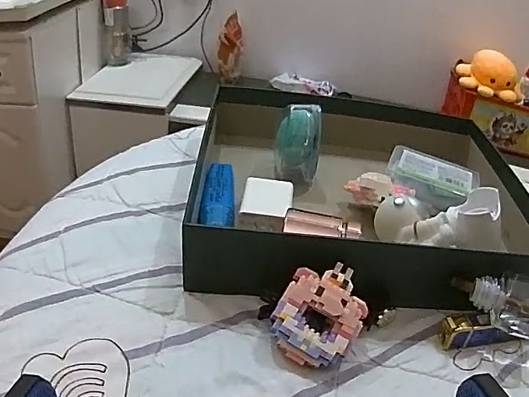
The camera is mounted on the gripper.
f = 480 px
how wide is the pink brick-built toy at pixel x=317, y=316, more than 10 centimeters?
(A) No
(B) Yes
A
What's the distance between the dark shallow box at pixel x=252, y=263 and the pink brick-built toy at pixel x=317, y=316?
(A) 5.3 centimeters
(B) 3.7 centimeters
(C) 1.9 centimeters
(D) 2.6 centimeters
A
